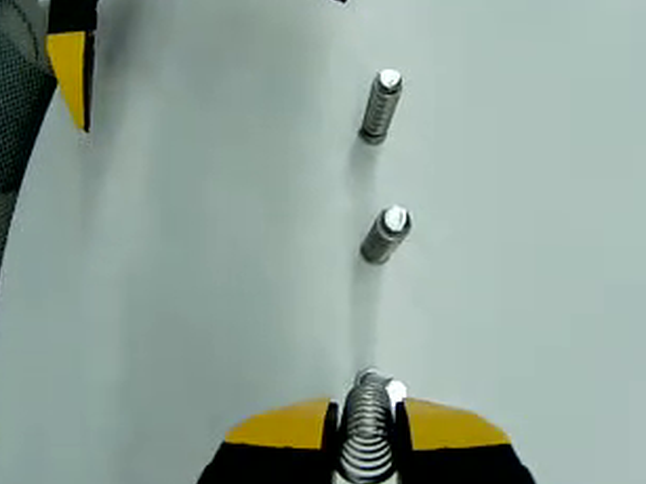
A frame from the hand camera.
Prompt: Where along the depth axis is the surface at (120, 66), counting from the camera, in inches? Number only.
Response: 10.8

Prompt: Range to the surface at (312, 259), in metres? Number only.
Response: 0.248

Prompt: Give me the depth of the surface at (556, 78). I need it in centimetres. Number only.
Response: 29.3

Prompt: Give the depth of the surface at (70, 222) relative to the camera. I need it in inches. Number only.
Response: 9.6

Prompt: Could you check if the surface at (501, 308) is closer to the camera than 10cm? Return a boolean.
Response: false

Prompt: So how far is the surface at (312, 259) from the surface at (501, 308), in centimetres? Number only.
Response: 11.4

